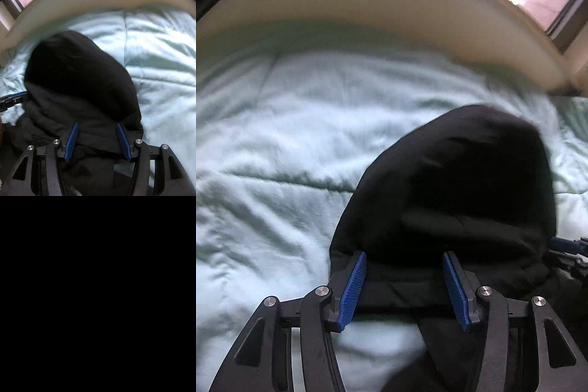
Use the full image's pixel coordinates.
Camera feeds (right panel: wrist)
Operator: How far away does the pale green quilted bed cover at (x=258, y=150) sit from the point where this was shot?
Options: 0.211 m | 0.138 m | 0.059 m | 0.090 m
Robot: 0.138 m
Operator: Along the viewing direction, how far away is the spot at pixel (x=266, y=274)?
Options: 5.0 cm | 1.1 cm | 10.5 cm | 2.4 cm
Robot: 10.5 cm
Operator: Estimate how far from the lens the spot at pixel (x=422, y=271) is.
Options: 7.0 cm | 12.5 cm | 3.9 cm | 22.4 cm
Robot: 12.5 cm
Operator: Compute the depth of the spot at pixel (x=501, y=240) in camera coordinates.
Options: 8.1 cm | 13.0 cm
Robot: 13.0 cm
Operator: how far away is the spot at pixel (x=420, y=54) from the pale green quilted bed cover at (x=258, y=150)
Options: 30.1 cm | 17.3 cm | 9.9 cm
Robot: 30.1 cm
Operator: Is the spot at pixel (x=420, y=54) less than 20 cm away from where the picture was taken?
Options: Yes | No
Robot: No
